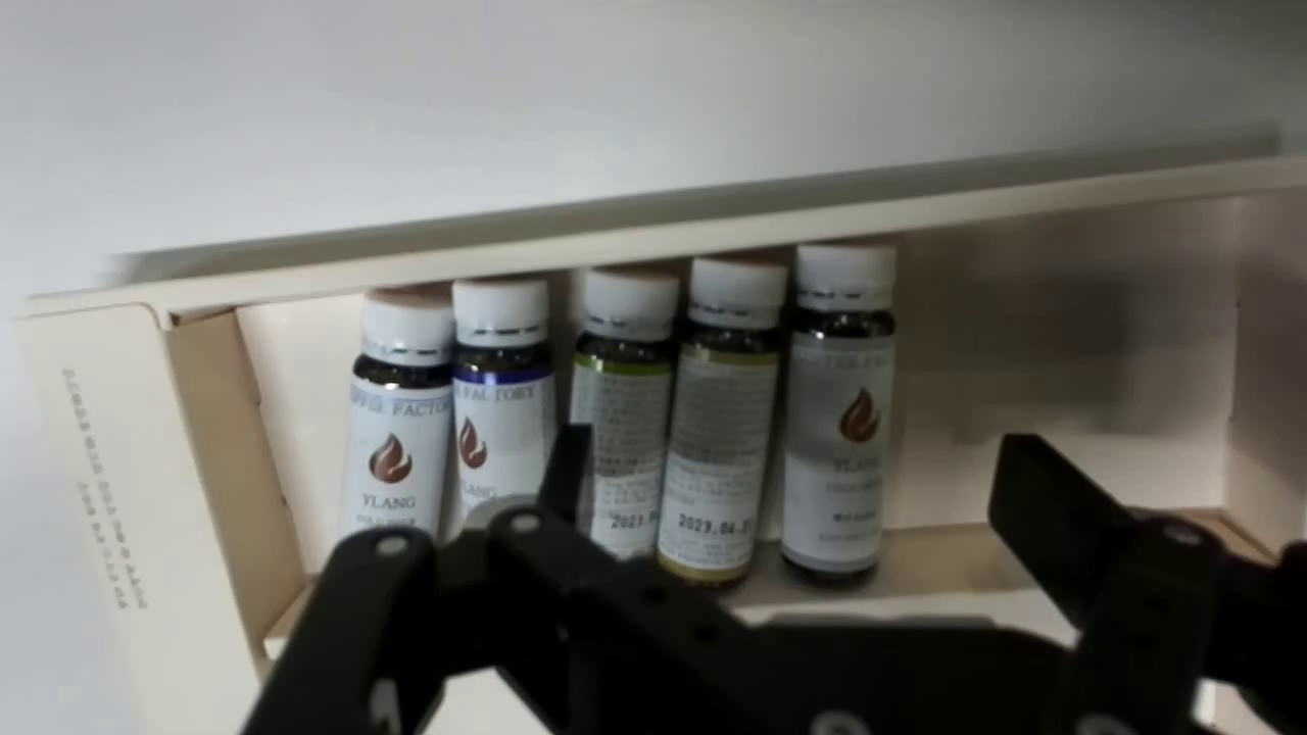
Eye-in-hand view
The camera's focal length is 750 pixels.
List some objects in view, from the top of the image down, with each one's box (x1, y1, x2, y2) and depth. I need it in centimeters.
1. white cardboard box: [18, 158, 1307, 733], 18.1 cm
2. small bottle: [782, 245, 895, 586], 16.9 cm
3. small bottle: [658, 257, 787, 586], 17.5 cm
4. small bottle: [571, 270, 679, 558], 17.5 cm
5. small bottle: [453, 279, 556, 521], 17.7 cm
6. small bottle: [340, 286, 454, 538], 17.9 cm

